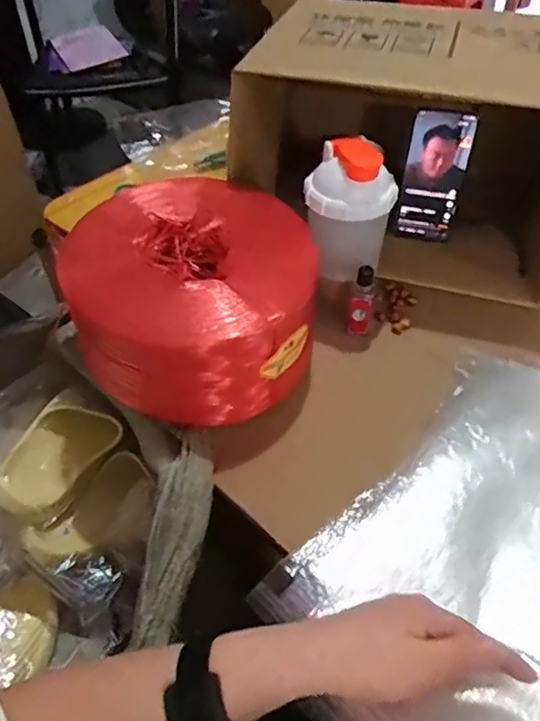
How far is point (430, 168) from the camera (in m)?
0.735
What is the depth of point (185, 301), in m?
0.574
